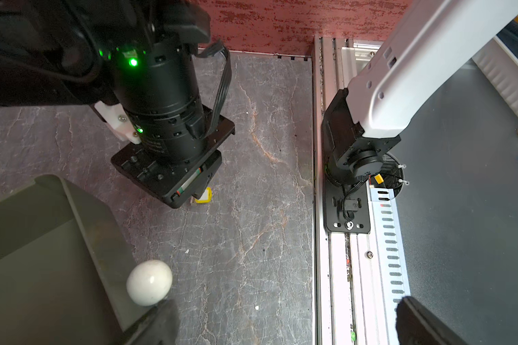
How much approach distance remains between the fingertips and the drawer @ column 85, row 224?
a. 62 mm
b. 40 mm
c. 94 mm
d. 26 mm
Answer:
a
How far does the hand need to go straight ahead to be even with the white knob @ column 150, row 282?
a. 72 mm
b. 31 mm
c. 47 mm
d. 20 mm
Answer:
c
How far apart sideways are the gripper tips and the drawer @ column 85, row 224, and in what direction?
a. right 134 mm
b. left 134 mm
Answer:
b
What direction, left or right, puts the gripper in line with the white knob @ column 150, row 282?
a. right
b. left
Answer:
b
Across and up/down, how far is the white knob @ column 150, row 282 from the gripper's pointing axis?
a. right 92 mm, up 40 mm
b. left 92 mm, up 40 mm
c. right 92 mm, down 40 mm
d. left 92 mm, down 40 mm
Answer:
d
